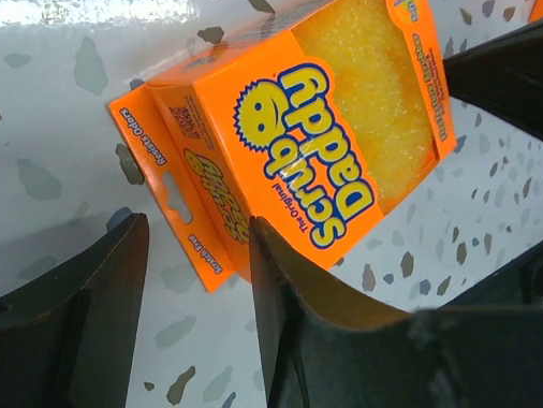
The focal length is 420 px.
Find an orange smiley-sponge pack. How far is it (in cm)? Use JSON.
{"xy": [305, 124], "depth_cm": 16.3}
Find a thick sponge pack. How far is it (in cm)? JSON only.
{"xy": [353, 34], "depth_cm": 17.2}
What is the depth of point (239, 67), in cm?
14.4
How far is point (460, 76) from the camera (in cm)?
21.1
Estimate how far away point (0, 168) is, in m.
0.146
